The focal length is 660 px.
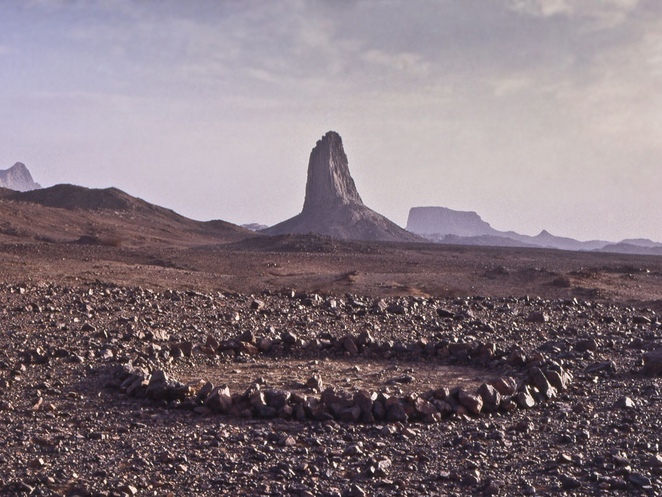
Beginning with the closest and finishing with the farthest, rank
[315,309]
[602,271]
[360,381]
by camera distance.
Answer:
[360,381] → [315,309] → [602,271]

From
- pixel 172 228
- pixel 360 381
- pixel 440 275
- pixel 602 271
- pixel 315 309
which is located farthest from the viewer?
pixel 172 228

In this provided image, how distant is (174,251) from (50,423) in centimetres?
3228

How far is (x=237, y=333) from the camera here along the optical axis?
11.7 m

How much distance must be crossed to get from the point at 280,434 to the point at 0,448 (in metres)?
2.51

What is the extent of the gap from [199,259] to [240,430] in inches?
1107

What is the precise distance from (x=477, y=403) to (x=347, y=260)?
3165cm

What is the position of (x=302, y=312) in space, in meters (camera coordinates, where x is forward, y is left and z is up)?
(13.97, 0.61, -1.36)

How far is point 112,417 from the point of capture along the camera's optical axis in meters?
7.00

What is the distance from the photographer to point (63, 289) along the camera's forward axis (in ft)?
50.8

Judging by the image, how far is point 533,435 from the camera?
671cm

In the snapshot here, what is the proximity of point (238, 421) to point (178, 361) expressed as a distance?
9.49ft

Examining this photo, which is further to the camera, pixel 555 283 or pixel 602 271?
pixel 602 271

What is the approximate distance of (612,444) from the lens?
6.47 meters

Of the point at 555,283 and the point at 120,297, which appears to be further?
the point at 555,283

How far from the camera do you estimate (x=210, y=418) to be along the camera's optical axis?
6.99m

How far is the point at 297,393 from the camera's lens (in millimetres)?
7376

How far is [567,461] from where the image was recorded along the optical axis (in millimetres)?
5917

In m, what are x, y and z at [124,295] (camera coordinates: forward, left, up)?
(15.27, 4.75, -1.08)

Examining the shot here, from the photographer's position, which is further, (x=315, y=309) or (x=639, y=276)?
(x=639, y=276)

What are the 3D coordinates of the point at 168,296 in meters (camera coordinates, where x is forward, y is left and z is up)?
(15.59, 3.83, -1.14)

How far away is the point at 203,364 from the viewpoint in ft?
31.2

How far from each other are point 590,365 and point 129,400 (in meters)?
6.60
